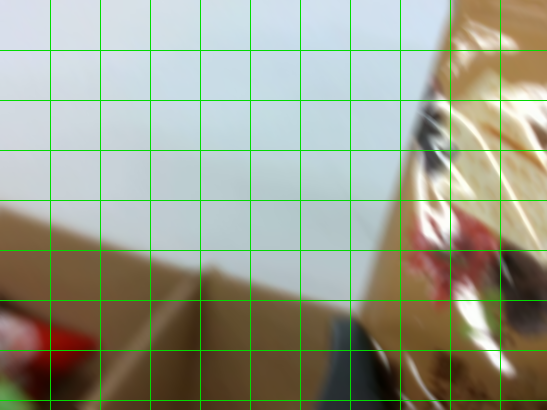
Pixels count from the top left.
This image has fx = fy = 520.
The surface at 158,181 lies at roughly 417 mm from the camera.
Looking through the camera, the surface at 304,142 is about 365 mm away.
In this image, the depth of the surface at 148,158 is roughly 411 mm.
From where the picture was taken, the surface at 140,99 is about 389 mm away.
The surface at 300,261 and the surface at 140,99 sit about 173 mm from each other.
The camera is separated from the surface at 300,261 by 405 mm.
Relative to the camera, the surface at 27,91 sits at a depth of 417 mm.
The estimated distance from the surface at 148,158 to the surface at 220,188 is 62 mm.
